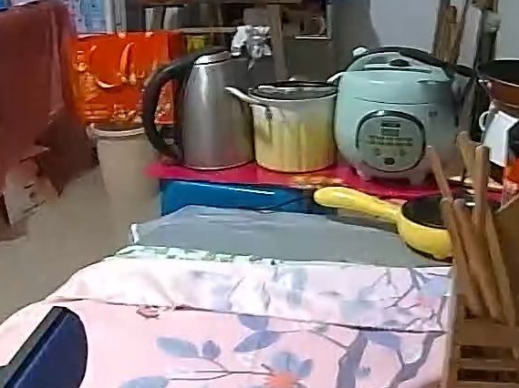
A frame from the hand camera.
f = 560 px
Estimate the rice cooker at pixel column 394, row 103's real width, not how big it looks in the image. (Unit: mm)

208 mm

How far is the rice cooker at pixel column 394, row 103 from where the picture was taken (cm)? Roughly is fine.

91 cm

